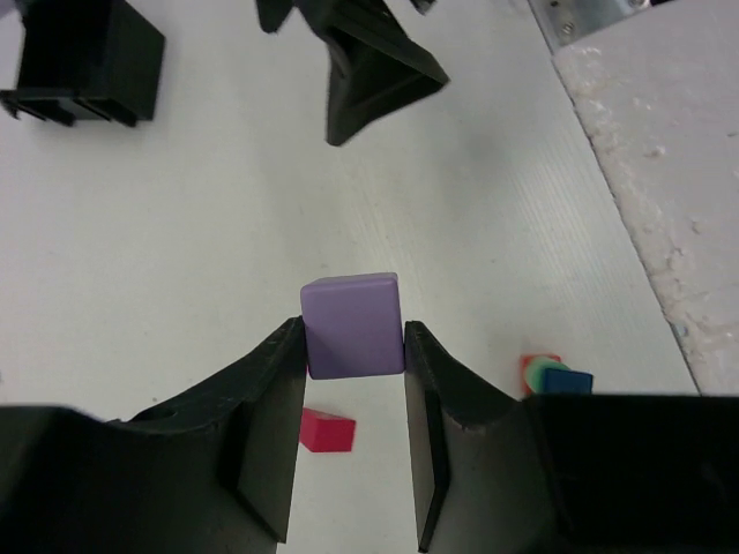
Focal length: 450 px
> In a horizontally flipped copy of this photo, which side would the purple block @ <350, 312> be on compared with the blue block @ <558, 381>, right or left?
right
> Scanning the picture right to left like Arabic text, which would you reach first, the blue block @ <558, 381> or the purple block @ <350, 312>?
the blue block
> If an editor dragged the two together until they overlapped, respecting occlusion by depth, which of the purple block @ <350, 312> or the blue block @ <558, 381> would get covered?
the blue block
